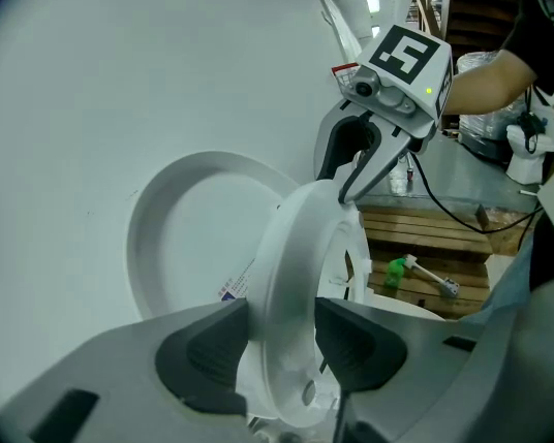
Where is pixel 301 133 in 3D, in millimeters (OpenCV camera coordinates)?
(82, -302, 493)

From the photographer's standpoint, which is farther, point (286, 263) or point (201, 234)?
point (201, 234)

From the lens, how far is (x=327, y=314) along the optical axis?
0.246 ft

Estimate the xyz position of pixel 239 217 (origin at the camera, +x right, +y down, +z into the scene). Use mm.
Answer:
(-62, -7, 256)

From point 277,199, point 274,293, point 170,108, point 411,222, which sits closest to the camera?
point 274,293

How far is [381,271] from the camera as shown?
80.1 centimetres

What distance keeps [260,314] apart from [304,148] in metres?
0.536

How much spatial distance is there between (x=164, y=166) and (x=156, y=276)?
127 millimetres

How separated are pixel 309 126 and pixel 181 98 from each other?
18.29 inches

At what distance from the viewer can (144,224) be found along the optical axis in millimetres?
148

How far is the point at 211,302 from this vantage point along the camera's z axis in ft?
0.667

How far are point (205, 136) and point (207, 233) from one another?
0.168 m

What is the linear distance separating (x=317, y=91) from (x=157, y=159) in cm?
74.1

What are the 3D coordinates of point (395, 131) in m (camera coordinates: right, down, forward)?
(0.114, -0.088, 0.117)

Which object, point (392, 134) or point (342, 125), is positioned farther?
point (342, 125)

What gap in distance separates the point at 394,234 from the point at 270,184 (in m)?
0.952

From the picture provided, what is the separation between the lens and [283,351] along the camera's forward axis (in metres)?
0.085

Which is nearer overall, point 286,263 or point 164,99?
point 286,263

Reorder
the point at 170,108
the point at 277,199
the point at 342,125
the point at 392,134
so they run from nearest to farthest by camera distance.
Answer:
the point at 392,134 → the point at 342,125 → the point at 170,108 → the point at 277,199

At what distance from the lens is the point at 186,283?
0.183m

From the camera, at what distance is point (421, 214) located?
2.892 ft

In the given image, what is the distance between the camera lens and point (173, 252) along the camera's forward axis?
0.175 m

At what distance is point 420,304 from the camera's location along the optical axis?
0.574 meters
